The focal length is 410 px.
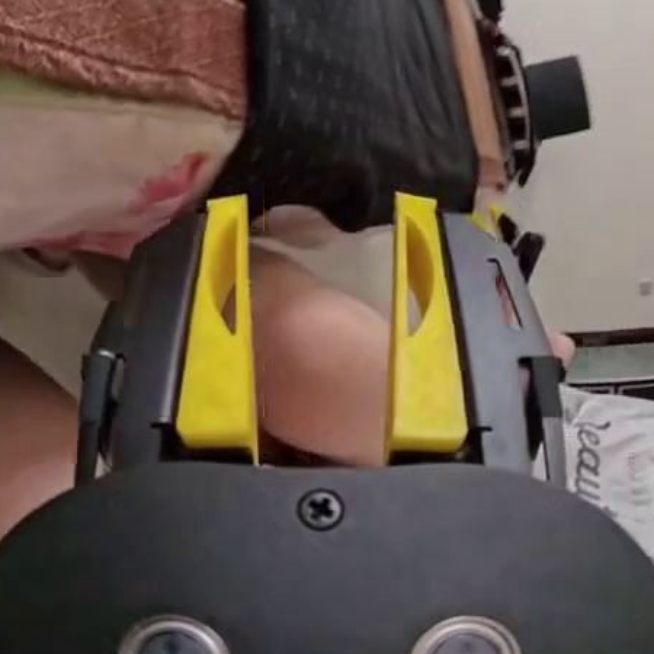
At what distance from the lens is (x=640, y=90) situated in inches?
90.64

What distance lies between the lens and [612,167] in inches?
105.42

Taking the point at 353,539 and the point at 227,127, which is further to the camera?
the point at 227,127

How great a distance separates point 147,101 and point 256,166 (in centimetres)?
9.8

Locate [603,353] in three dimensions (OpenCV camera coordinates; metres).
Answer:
(2.602, 0.420, 3.467)

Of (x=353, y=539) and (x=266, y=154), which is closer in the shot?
(x=353, y=539)

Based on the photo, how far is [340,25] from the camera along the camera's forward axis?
11.16 inches

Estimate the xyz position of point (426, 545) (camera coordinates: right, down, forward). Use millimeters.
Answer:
(13, 31, 54)

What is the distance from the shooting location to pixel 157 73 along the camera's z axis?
0.512ft

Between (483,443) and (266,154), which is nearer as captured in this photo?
(483,443)

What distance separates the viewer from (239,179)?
0.25 metres

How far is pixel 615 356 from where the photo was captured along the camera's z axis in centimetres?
341.4

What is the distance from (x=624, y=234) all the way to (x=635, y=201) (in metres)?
0.29

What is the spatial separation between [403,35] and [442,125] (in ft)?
0.58

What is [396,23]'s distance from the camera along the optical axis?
1.378 feet

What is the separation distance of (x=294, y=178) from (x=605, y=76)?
3595 millimetres

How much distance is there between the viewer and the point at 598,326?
329.4 cm

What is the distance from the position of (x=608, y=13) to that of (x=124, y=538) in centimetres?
399.4

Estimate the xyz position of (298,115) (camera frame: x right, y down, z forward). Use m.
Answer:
(-0.018, -0.137, 0.241)

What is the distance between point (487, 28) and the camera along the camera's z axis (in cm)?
93.8

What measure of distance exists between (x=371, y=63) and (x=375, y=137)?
79 millimetres
